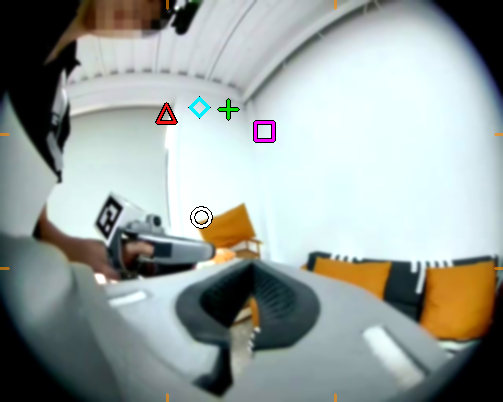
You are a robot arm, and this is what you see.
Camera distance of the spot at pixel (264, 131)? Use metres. 1.48 meters
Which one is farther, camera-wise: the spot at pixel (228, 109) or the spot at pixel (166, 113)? The spot at pixel (228, 109)
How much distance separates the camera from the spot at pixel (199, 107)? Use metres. 1.32 meters
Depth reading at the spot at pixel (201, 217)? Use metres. 1.18 meters
